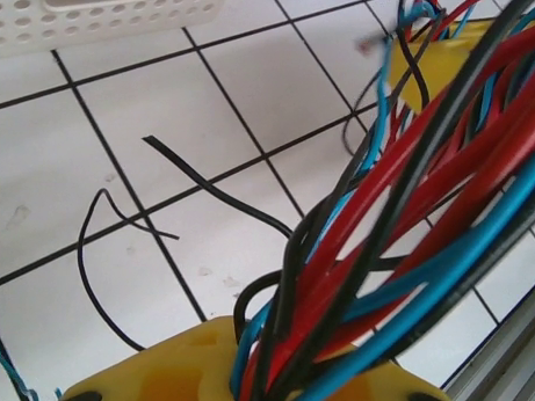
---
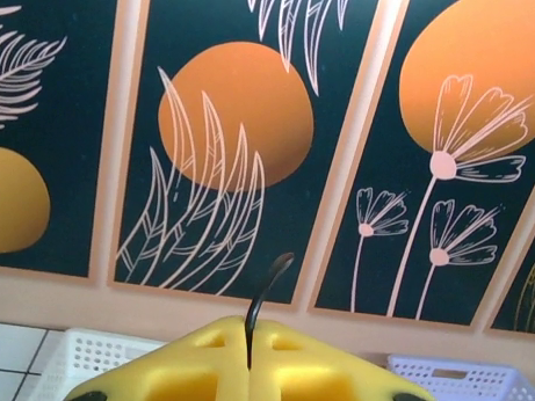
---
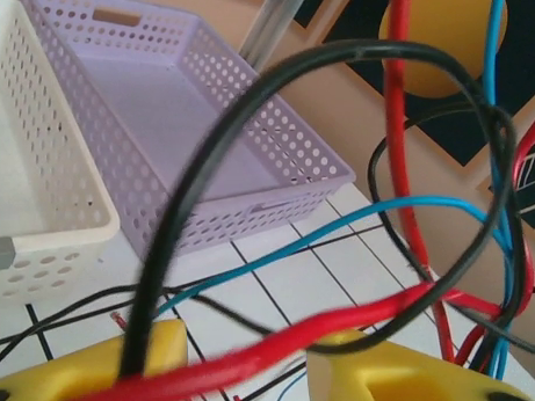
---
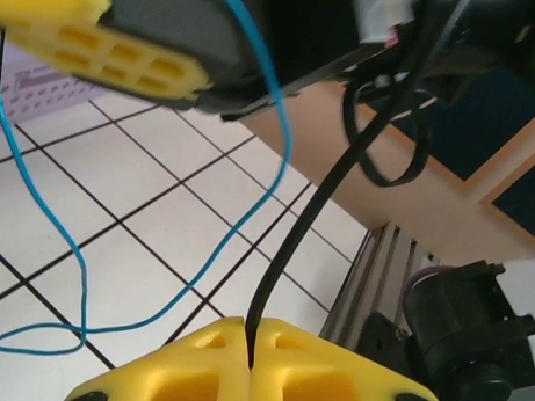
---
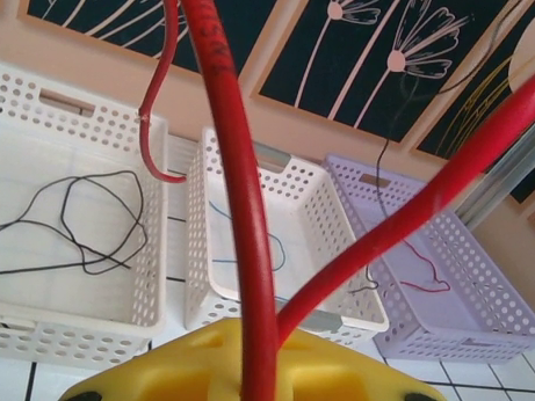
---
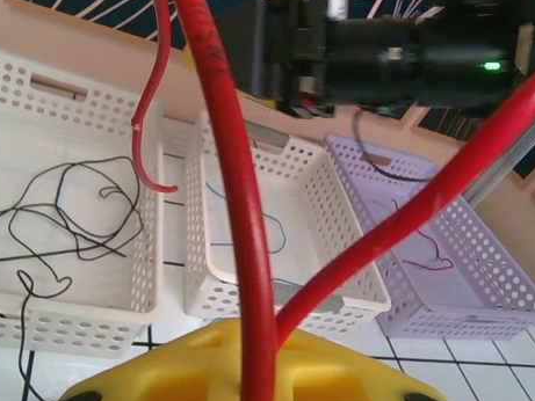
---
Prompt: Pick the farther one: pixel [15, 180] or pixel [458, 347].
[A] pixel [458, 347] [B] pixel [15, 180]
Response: A

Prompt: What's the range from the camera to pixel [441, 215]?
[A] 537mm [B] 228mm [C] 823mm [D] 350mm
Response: C

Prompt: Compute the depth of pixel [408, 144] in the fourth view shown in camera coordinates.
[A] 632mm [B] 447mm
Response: A

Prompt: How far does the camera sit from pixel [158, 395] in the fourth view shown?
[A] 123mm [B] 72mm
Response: B

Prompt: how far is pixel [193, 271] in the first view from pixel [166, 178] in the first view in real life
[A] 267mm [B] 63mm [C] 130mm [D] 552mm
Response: B

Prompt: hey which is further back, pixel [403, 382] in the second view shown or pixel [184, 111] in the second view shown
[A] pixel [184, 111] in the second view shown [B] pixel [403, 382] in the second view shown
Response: A

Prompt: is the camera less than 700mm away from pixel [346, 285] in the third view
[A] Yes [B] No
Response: A

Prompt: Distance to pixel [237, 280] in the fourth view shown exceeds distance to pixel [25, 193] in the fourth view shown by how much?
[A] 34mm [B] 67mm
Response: B

